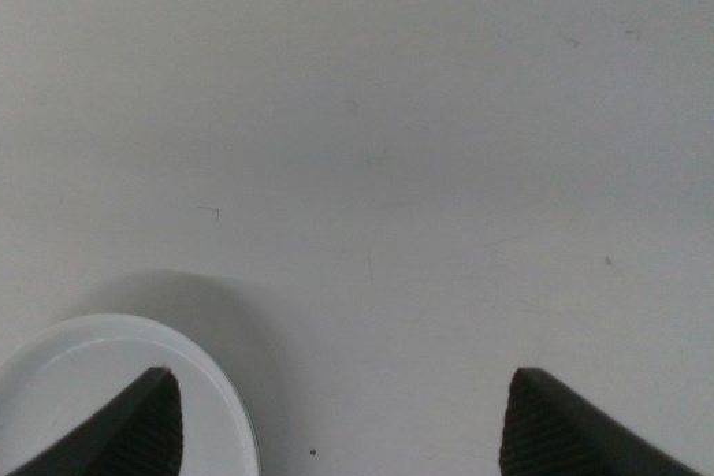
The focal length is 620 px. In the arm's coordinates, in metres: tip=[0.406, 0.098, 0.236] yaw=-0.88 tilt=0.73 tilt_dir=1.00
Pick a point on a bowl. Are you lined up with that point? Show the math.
Bowl: at (49, 397)
Spot straight below the gripper: (434, 447)
Gap right in the picture ≈ -0.231 m
Gap up in the picture ≈ 0.030 m
Picture right, in the arm's axes = (cos(yaw), sin(yaw)) = (cos(-0.88), sin(-0.88)) = (0.637, -0.771)
Picture up, in the arm's axes = (-sin(yaw), cos(yaw)) = (0.771, 0.637)
Move = gap right * picture right + gap up * picture up = -0.231 * (0.637, -0.771) + 0.030 * (0.771, 0.637) = (-0.124, 0.197) m
Target = tip + move = (0.406, 0.098) + (-0.124, 0.197) = (0.282, 0.295) m
Length of the move = sqrt((-0.124)^2 + 0.197^2) = 0.233 m
Lined up (within 0.02 m)? 0.233 >= 0.02, so no
